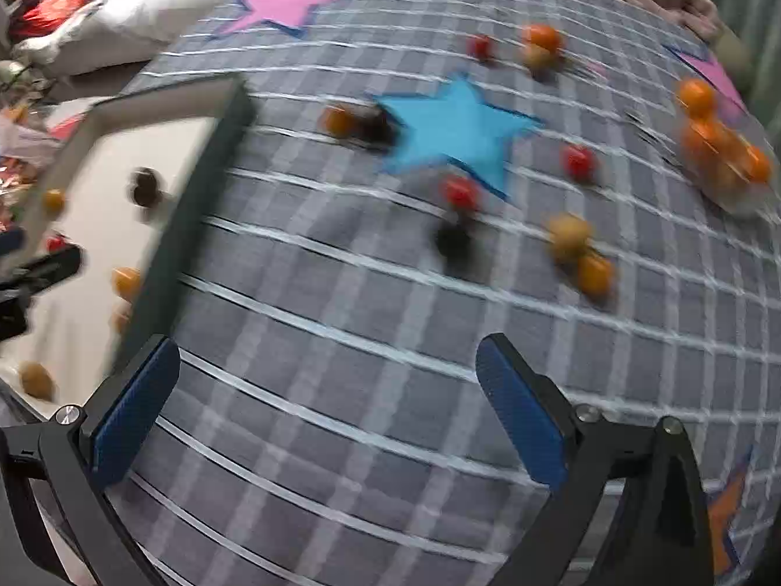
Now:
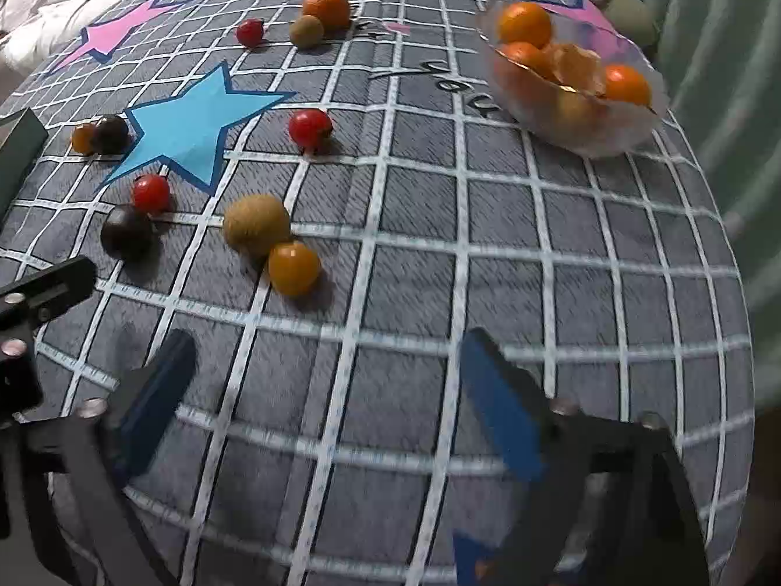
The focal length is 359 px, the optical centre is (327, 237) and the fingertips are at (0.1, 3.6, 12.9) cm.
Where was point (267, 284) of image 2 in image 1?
[577, 287]
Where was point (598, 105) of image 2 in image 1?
[745, 182]
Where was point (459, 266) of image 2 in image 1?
[677, 284]
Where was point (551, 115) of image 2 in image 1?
[713, 178]
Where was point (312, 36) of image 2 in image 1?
[541, 66]
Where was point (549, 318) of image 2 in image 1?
[739, 329]
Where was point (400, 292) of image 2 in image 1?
[651, 299]
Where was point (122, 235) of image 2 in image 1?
[449, 233]
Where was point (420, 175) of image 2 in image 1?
[653, 216]
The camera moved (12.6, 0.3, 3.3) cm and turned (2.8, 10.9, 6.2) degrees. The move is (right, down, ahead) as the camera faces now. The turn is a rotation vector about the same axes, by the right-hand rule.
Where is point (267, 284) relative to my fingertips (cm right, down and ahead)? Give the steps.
Match in image 1: (577, 287)
Lens distortion: too large to triangulate
Estimated depth: about 14.2 cm
Right of the camera = (x - centre x) * depth / focal length = (267 - 327) * 14.2 / 359 = -2.4 cm
Down from the camera = (y - centre y) * depth / focal length = (284 - 237) * 14.2 / 359 = 1.9 cm
From the fingertips = (right, down, depth) - fingertips = (-2.4, 1.9, 14.2) - (0.1, 3.6, 12.9) = (-2.5, -1.7, 1.3) cm
Between the fingers? no
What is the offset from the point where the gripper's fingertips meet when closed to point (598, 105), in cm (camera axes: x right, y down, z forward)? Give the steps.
Match in image 1: (745, 182)
Lens distortion: too large to triangulate
Estimated depth: about 12.6 cm
Right of the camera: about 13.0 cm
Down from the camera: about -6.3 cm
From the fingertips = (right, down, depth) - fingertips = (13.0, -6.3, 12.6) - (0.1, 3.6, 12.9) = (12.9, -9.9, -0.3) cm
Between the fingers? no
